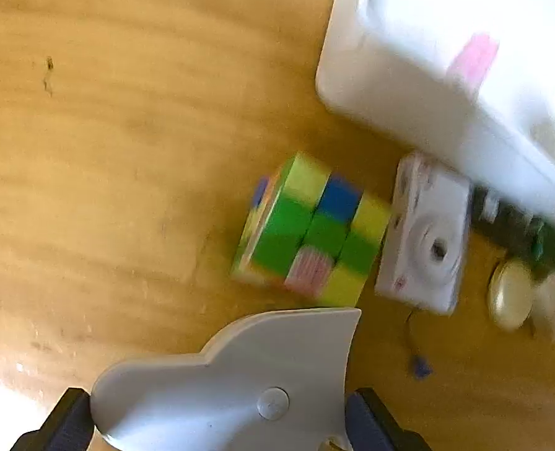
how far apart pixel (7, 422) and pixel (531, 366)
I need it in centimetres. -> 49.9 centimeters
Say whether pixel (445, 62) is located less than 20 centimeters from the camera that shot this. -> no
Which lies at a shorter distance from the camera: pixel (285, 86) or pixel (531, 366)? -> pixel (285, 86)
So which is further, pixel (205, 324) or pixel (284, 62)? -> pixel (284, 62)
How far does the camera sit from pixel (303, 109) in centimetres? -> 28.1 centimeters
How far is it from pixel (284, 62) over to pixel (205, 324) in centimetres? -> 20.6 centimeters
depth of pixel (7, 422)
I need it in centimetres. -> 18.8 centimeters
